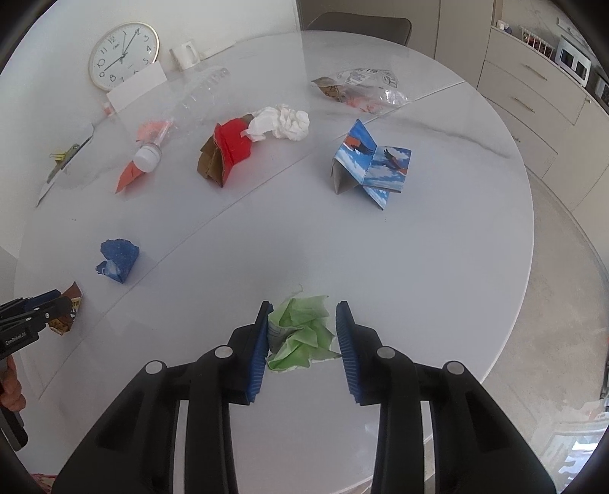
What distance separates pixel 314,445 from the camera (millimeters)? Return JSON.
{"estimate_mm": 108}

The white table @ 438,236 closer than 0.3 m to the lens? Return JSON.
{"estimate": true}

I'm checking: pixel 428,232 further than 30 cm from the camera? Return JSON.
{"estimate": false}

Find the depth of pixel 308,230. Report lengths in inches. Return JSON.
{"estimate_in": 7.0}

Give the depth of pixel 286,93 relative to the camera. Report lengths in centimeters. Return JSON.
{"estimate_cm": 29.5}

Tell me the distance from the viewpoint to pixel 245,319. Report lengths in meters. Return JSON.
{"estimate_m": 0.152}

